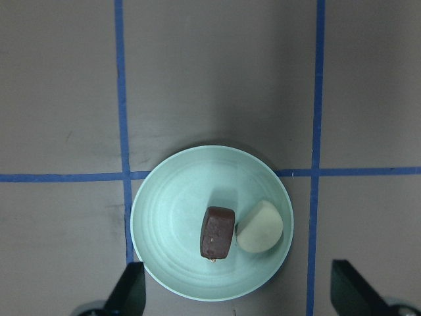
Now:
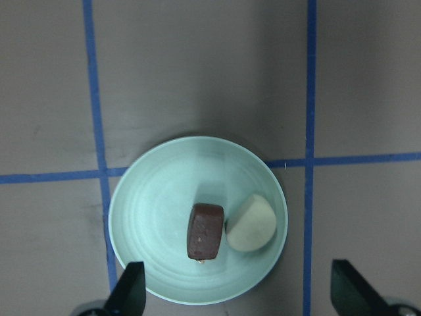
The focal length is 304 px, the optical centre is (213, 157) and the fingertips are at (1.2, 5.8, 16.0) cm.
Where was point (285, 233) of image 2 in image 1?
[291, 237]
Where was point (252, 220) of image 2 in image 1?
[261, 224]
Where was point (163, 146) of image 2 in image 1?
[181, 153]
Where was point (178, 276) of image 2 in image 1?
[190, 274]
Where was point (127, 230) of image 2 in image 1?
[146, 229]
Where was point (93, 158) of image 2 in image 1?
[118, 162]
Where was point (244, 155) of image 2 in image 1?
[254, 164]
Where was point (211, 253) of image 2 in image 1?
[222, 252]
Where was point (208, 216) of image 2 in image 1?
[220, 218]
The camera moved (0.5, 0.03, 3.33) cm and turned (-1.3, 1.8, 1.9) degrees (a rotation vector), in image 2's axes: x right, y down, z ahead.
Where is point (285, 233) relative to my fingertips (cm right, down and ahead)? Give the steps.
Same point in image 1: (291, 237)
Lens distortion: small
Without the rotation = (291, 237) rotated by (1.3, -1.8, -1.9) degrees = (283, 227)
Shift in y = 227 - 233 = -6 px, too small to triangulate
Depth by eye ≈ 34.5 cm
Right of the camera = (x - centre x) * depth / focal length = (285 - 213) * 34.5 / 304 = 8.2 cm
Down from the camera = (y - centre y) * depth / focal length = (233 - 157) * 34.5 / 304 = 8.6 cm
From the fingertips = (right, down, depth) - fingertips = (8.2, 8.6, 34.5) - (1.2, 5.8, 16.0) = (7.0, 2.8, 18.5) cm
Would closing now pinch that exact spot? no
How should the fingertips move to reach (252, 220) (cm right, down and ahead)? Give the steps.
Same point in image 1: (261, 224)
Lens distortion: small
Without the rotation = (261, 224) rotated by (1.3, -1.8, -1.9) degrees = (253, 215)
Shift in y = 215 - 220 = -5 px, too small to triangulate
Depth by eye ≈ 32.7 cm
Right of the camera = (x - centre x) * depth / focal length = (252 - 213) * 32.7 / 304 = 4.2 cm
Down from the camera = (y - centre y) * depth / focal length = (220 - 157) * 32.7 / 304 = 6.8 cm
From the fingertips = (right, down, depth) - fingertips = (4.2, 6.8, 32.7) - (1.2, 5.8, 16.0) = (3.0, 1.0, 16.7) cm
Would closing now pinch that exact spot? no
